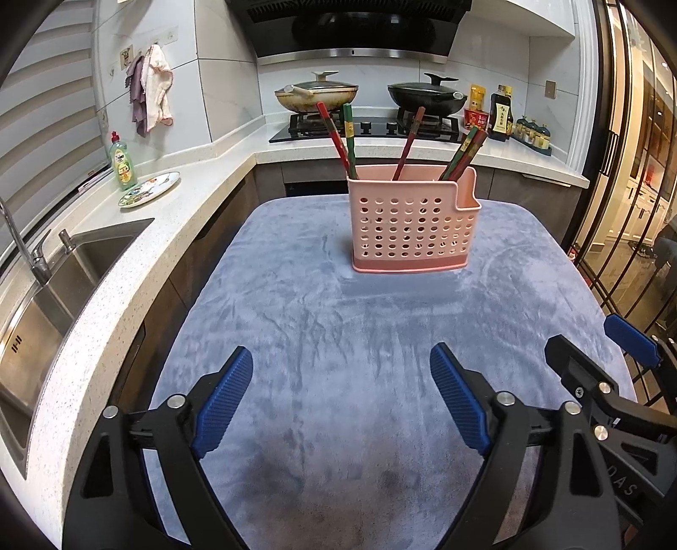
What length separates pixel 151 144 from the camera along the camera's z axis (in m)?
0.66

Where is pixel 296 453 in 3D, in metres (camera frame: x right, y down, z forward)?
(-0.041, 0.172, 0.204)

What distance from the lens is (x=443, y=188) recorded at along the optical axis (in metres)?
0.29

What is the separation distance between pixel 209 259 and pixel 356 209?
366 millimetres

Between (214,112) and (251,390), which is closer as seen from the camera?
(251,390)

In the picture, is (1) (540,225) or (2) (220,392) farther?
(1) (540,225)

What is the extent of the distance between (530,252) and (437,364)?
17.34 inches

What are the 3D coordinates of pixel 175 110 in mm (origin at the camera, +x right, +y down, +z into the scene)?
(-529, -530, 589)

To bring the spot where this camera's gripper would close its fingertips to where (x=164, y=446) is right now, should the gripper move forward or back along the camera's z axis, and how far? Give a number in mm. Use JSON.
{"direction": "back", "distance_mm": 84}

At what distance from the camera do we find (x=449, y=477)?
171 millimetres

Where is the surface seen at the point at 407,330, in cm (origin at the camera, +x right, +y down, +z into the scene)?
(8.3, 6.9, 30.5)

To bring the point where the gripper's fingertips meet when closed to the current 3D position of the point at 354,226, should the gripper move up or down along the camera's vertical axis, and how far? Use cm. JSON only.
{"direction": "up", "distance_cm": 9.8}

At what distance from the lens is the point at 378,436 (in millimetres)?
214

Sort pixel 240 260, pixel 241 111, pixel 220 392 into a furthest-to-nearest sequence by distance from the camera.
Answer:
pixel 241 111
pixel 240 260
pixel 220 392

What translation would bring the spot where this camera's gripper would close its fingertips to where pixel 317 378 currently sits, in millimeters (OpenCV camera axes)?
(-23, 78, 136)

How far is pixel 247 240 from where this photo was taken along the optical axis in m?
0.47

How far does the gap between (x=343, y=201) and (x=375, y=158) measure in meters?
0.27

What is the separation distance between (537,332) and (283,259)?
0.40m

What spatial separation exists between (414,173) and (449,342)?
0.755 feet

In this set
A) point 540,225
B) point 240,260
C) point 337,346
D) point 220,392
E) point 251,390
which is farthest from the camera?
point 540,225

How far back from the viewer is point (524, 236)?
43.4 cm

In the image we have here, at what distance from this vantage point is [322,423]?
0.23 m

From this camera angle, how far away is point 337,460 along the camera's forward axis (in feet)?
0.65

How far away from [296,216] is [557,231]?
1130 mm

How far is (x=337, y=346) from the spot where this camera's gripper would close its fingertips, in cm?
17.2

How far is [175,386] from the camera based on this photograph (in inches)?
9.97
